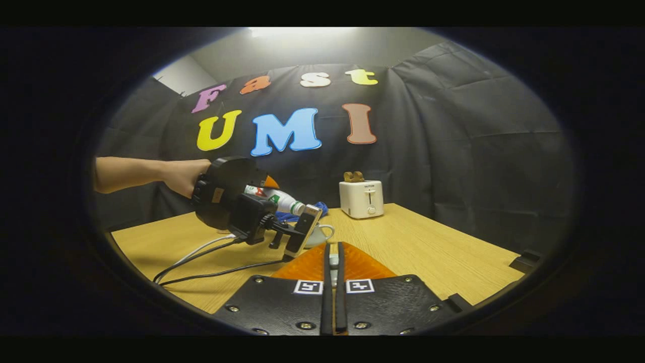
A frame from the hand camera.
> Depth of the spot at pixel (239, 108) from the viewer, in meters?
That's 0.677 meters.
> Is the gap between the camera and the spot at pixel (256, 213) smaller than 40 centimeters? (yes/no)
yes
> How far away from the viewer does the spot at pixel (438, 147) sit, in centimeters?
The spot at pixel (438, 147) sits about 56.9 centimeters away.
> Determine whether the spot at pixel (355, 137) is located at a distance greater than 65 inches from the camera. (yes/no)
no
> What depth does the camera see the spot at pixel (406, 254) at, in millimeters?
Its depth is about 243 millimeters.
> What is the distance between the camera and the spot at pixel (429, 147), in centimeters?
62.9 centimeters from the camera.
